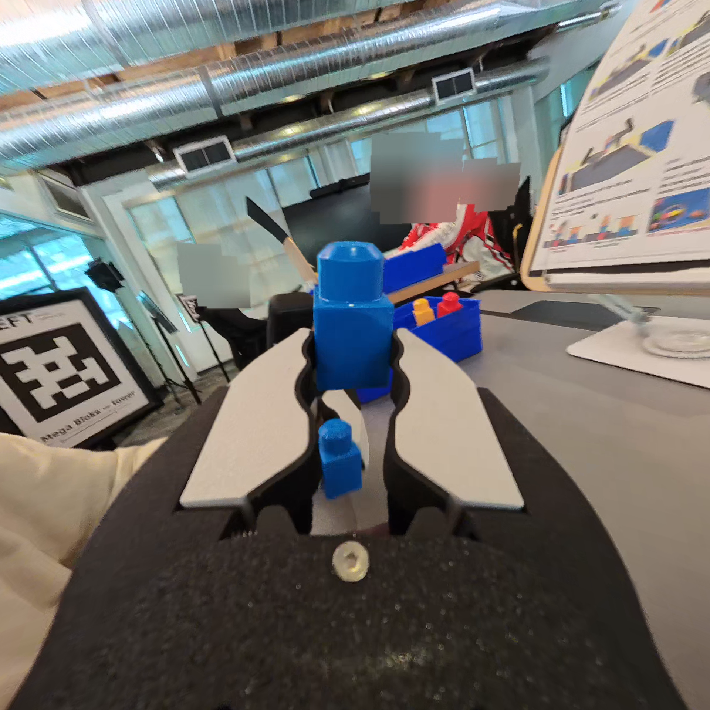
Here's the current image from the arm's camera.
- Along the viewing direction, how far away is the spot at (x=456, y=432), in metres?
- 0.078 m.
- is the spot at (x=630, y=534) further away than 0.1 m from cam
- Yes.
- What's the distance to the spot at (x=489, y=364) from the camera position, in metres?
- 0.531 m.
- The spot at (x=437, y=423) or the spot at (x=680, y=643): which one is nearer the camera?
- The spot at (x=437, y=423).
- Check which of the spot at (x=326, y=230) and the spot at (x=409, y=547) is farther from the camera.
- The spot at (x=326, y=230).
